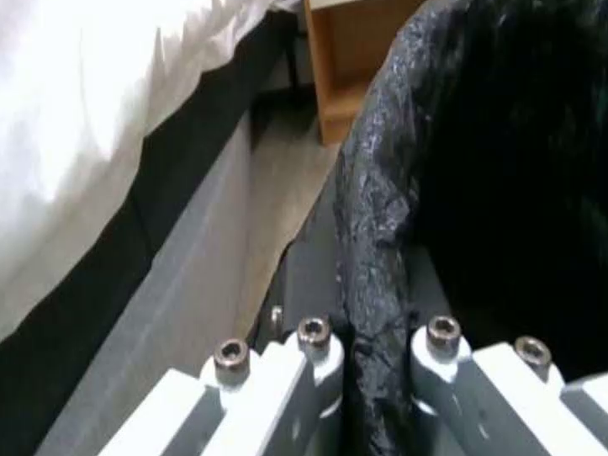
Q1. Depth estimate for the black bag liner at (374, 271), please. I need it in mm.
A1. 99

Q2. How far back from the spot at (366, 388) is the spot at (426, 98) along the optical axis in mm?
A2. 29

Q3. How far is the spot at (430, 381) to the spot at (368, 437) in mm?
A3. 16

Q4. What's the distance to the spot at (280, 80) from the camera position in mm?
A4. 1404

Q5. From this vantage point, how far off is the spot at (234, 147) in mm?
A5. 779

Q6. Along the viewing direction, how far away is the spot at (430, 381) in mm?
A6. 87

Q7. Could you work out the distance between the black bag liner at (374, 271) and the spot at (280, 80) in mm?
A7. 1364

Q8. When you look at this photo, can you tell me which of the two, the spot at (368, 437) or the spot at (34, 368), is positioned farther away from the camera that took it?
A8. spot at (34, 368)

